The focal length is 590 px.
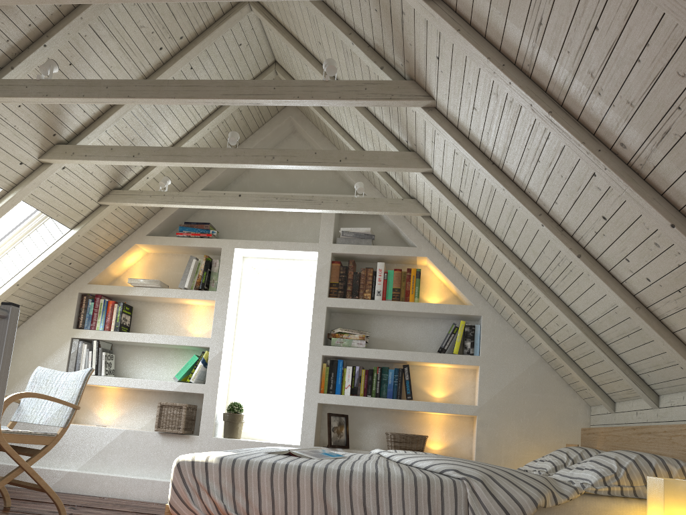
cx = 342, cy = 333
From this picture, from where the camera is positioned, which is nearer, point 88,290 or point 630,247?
point 630,247

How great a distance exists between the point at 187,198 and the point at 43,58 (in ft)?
3.78

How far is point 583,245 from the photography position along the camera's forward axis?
2167 millimetres

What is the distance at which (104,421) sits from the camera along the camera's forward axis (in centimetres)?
429

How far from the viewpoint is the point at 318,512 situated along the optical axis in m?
1.96

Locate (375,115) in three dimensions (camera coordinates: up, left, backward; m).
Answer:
(1.12, -0.17, -3.01)

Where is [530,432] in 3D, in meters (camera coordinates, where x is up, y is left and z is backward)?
(-0.62, -1.18, -3.71)

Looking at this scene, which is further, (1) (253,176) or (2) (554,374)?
(1) (253,176)

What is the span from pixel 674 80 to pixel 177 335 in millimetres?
3664

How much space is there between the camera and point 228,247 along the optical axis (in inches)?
164

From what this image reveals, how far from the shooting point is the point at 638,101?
139 centimetres

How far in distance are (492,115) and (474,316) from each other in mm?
2041

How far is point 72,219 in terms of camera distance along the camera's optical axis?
12.3ft

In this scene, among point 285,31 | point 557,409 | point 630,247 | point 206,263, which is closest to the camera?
point 630,247

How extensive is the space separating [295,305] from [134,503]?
175 centimetres

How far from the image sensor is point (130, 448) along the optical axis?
402cm

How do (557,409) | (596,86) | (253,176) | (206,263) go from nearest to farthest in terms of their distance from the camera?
(596,86)
(557,409)
(206,263)
(253,176)

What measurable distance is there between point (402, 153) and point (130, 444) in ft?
8.69

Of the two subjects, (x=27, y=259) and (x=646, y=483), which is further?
(x=27, y=259)

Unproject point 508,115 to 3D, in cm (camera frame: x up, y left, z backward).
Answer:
(72, -54, -193)

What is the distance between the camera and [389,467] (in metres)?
2.11

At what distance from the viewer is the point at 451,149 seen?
8.28 feet

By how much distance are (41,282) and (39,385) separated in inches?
41.5
